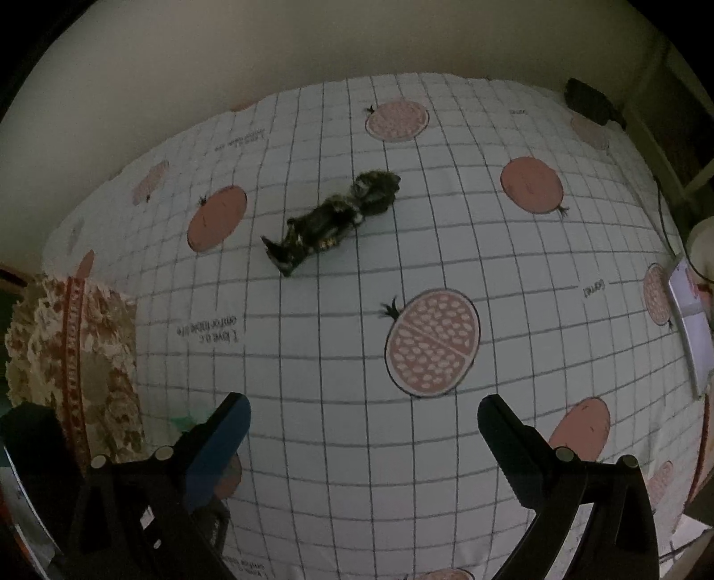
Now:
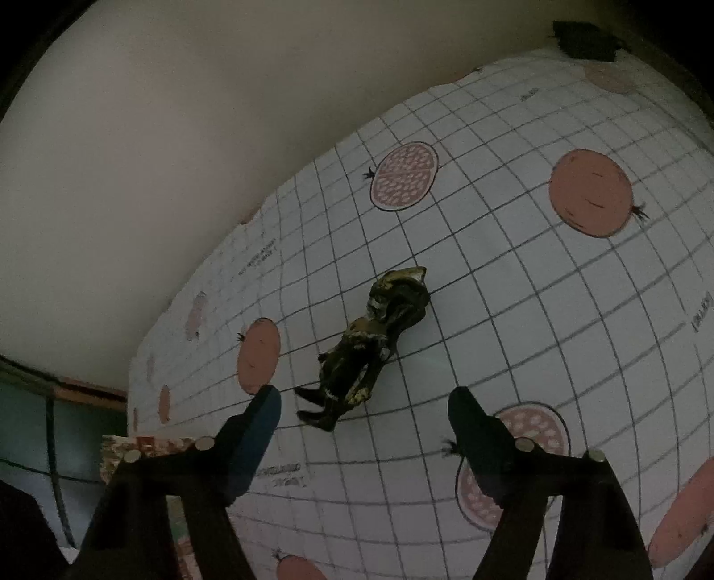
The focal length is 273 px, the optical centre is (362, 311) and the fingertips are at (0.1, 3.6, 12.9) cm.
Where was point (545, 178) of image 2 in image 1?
[502, 163]
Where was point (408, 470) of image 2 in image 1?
[345, 325]
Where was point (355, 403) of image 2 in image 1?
[326, 247]
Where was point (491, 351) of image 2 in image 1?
[431, 248]
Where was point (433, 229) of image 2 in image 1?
[409, 161]
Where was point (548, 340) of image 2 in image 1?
[473, 254]
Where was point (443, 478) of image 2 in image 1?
[376, 338]
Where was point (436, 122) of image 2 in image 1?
[438, 97]
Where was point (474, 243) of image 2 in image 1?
[436, 179]
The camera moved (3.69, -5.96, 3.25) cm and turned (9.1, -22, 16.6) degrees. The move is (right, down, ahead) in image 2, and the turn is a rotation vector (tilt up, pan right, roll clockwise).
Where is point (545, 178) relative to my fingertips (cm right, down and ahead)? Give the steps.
Same point in image 1: (502, 163)
Lens distortion: too large to triangulate
Depth ≈ 12.9 cm
Right of the camera ≈ 11.7 cm
Down from the camera ≈ -8.5 cm
From the fingertips = (right, down, depth) - fingertips = (11.7, -8.5, 12.9) - (0.1, 3.6, 12.9) = (11.6, -12.1, 0.0) cm
Between the fingers? no
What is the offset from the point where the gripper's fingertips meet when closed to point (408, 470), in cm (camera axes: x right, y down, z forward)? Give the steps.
Same point in image 1: (345, 325)
Lens distortion: too large to triangulate
Depth ≈ 13.4 cm
Right of the camera ≈ 2.6 cm
Down from the camera ≈ 9.0 cm
From the fingertips = (right, down, depth) - fingertips = (2.6, 9.0, 13.4) - (0.1, 3.6, 12.9) = (2.5, 5.4, 0.5) cm
Between the fingers? no
